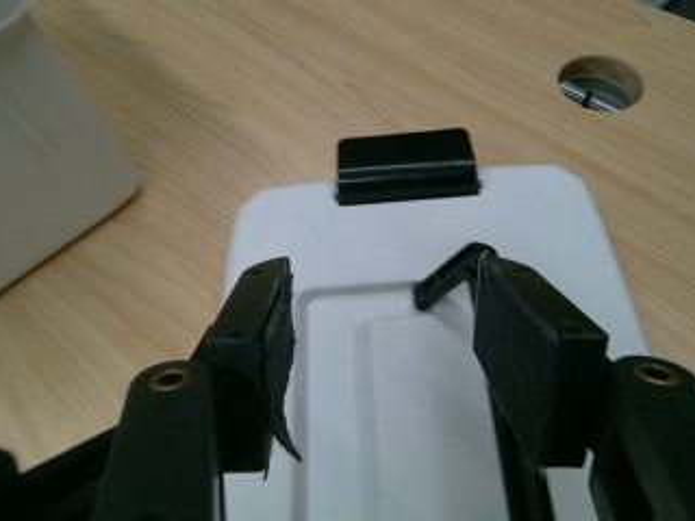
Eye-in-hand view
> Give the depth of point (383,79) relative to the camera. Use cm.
30.9 centimetres
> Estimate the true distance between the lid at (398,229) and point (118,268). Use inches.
6.1 inches
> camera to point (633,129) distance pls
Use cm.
27.0 centimetres
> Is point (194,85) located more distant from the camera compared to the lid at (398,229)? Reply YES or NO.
YES
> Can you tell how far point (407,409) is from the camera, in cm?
18.8 centimetres
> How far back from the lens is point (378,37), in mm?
329 millimetres
